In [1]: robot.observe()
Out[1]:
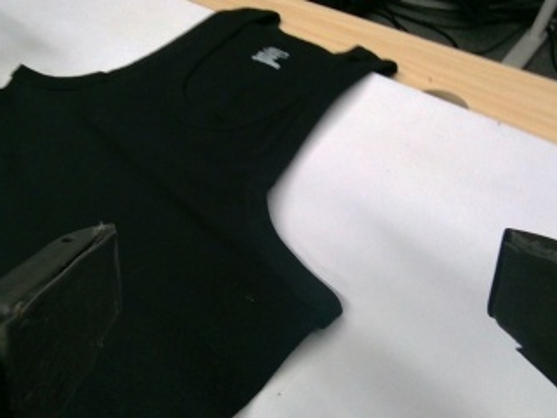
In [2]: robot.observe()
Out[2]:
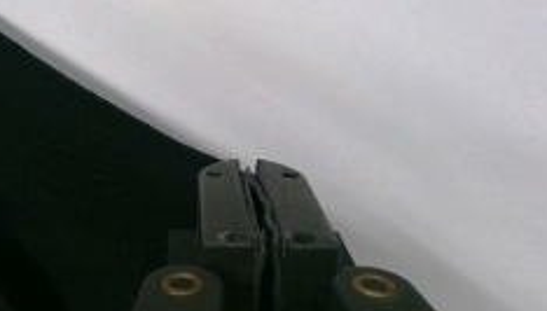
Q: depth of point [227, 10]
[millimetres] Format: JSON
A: {"answer_mm": 201}
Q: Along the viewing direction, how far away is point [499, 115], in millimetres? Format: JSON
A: {"answer_mm": 187}
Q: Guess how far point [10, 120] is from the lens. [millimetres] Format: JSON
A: {"answer_mm": 178}
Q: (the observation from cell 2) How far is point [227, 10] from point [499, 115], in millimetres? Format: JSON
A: {"answer_mm": 105}
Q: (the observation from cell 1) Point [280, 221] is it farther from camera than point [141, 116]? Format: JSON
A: {"answer": false}
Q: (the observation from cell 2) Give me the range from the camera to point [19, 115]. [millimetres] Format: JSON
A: {"answer_mm": 179}
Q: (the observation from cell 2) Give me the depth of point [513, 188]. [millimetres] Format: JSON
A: {"answer_mm": 176}
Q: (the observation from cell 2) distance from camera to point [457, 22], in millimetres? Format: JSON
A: {"answer_mm": 203}
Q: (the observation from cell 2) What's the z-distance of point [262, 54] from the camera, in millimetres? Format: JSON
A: {"answer_mm": 194}
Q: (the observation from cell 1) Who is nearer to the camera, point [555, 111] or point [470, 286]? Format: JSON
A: {"answer": "point [470, 286]"}
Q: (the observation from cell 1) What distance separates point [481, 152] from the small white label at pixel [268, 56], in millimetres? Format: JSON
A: {"answer_mm": 200}
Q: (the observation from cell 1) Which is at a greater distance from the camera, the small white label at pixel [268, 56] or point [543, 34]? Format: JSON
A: {"answer": "point [543, 34]"}
